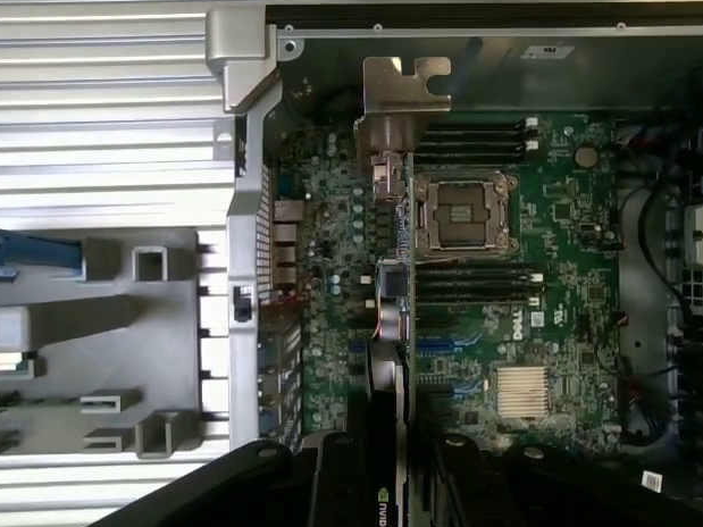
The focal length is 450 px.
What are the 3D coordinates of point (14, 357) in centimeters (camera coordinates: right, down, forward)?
(-30.2, 8.4, 40.0)

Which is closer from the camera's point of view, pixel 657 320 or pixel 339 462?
pixel 339 462

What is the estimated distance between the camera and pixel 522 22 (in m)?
0.25

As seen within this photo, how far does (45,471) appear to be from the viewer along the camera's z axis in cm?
41.9

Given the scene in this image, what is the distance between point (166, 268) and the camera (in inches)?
14.88

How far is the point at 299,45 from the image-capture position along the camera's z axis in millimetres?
255

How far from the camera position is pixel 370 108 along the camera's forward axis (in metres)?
0.15

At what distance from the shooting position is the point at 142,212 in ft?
1.39

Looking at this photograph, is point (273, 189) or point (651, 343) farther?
point (651, 343)

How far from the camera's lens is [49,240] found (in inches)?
13.63

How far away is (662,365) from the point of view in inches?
15.94

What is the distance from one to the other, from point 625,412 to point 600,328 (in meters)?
0.08

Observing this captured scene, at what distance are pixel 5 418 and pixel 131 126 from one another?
295 millimetres

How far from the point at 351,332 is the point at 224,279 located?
0.424ft

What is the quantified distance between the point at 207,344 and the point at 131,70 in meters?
0.27

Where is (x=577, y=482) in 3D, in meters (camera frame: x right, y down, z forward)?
(0.048, 0.047, 0.093)

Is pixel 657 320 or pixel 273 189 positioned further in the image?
pixel 657 320
